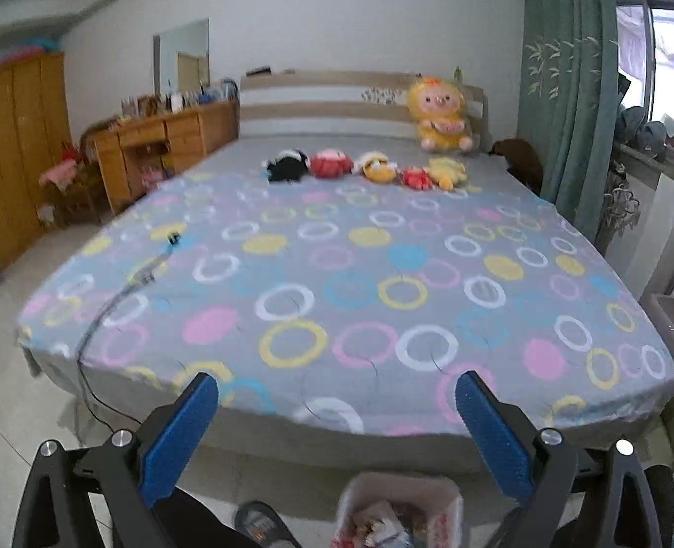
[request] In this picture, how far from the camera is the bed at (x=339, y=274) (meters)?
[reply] 0.634 m.
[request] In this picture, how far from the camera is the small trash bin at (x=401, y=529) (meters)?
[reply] 0.484 m.
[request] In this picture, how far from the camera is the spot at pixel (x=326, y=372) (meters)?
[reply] 0.425 m.
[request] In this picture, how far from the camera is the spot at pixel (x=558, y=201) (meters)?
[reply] 1.224 m.
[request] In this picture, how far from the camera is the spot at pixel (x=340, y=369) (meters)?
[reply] 0.429 m.
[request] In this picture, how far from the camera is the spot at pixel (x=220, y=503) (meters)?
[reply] 0.568 m.
